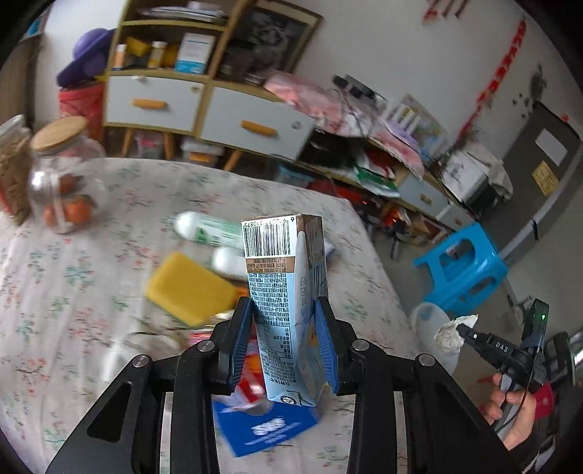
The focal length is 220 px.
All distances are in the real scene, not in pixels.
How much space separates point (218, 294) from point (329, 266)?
7.61 inches

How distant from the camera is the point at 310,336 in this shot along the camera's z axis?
0.108 meters

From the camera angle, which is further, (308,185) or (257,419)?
(308,185)

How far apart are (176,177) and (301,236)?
0.312m

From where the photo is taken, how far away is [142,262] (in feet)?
0.732

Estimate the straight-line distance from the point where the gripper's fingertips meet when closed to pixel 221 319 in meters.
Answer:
0.081

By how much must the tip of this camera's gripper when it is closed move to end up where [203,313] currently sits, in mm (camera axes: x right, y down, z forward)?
(-78, 31, 67)

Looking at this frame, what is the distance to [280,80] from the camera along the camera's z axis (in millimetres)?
628

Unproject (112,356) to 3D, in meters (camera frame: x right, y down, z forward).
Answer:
(-0.154, 0.098, 0.136)

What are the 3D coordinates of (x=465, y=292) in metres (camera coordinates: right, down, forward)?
(0.869, 0.226, 0.799)

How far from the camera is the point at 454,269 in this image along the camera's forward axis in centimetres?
109.1

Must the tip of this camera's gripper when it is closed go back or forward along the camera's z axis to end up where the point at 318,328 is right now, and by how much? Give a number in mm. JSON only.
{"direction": "back", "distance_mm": 26}

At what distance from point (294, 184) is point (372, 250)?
567mm

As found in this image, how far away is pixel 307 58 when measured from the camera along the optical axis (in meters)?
0.696

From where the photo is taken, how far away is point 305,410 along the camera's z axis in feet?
0.546

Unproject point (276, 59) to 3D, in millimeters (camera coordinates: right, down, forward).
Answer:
(-36, -730, 659)

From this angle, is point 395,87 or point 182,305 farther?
point 395,87

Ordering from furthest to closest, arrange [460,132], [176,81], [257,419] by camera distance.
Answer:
1. [460,132]
2. [176,81]
3. [257,419]

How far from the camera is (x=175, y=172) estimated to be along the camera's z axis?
0.336m

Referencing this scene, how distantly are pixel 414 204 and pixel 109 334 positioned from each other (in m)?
1.309

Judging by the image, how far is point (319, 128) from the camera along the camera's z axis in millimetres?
700

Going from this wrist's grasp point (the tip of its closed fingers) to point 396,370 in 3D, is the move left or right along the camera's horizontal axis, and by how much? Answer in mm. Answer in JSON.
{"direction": "right", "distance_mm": 40}

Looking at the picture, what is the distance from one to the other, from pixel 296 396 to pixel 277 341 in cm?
3.5

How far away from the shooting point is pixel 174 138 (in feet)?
2.261

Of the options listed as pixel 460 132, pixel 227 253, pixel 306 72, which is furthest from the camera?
pixel 460 132

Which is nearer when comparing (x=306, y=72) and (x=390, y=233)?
(x=306, y=72)

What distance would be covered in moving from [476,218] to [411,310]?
1022 mm
